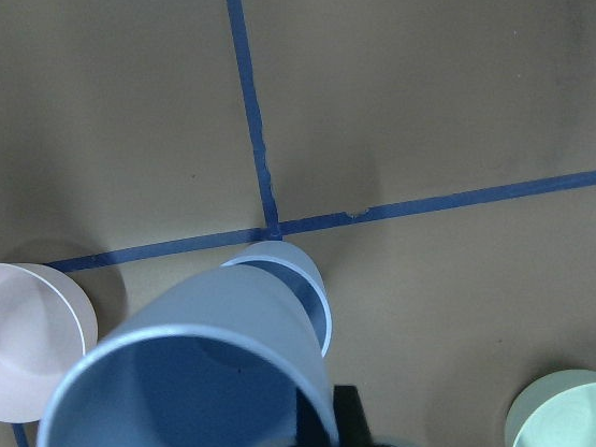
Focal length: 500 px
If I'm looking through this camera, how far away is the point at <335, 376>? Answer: About 15 in
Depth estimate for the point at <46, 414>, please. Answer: About 5 in
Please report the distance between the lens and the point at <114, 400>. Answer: About 7 in
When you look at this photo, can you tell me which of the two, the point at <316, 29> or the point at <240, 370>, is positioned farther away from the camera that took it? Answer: The point at <316, 29>
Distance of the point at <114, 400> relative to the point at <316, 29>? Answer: About 11 in
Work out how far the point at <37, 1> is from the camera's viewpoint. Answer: About 14 in
